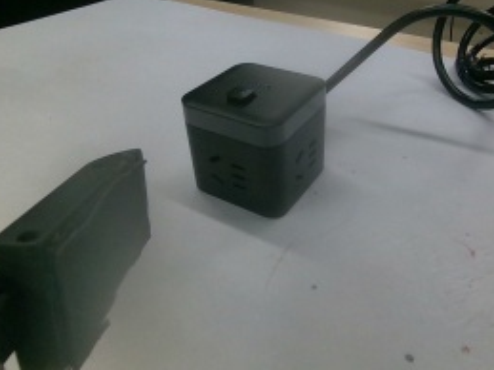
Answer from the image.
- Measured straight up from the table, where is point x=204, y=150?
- 0.032 m
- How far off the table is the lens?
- 0.152 m
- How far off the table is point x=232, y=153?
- 0.035 m
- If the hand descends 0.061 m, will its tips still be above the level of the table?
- Yes
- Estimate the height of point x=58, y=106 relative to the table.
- 0.000 m
